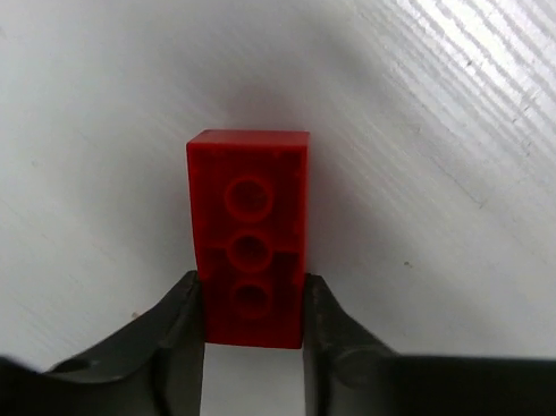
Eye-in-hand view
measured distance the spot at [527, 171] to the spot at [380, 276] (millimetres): 54
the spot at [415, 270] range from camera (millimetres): 147
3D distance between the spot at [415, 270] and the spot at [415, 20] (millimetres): 76
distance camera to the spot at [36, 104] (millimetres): 146
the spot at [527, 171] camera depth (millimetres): 132
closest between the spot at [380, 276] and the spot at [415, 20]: spot at [415, 20]
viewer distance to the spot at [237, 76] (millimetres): 134
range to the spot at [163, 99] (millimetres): 139
